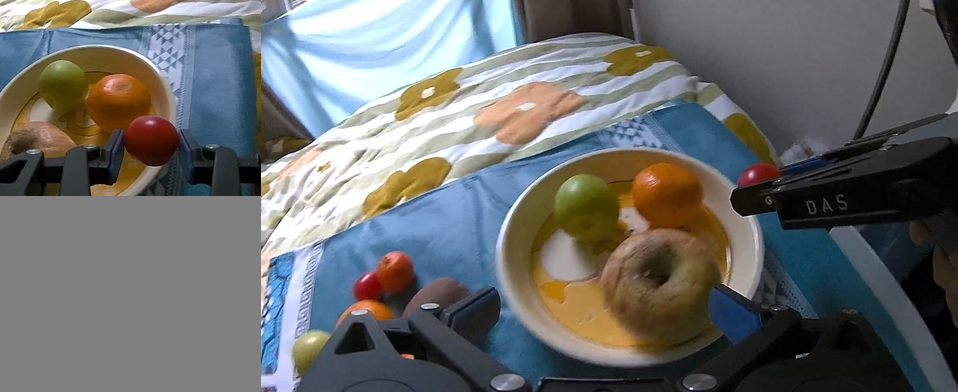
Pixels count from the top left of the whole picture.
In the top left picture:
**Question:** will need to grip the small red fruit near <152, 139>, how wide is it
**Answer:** 2.8 cm

